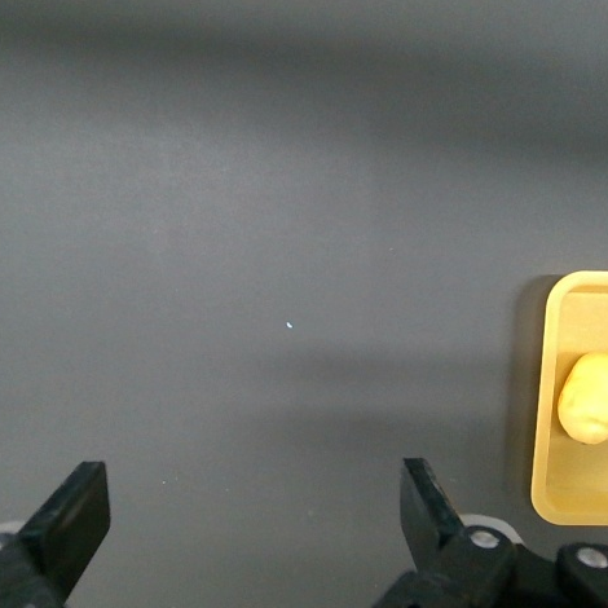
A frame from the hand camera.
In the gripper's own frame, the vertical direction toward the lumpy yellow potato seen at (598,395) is down.
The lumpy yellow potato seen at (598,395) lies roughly 17 in from the fingertips.
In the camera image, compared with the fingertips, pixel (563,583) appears lower.
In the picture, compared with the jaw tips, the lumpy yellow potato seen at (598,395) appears higher.
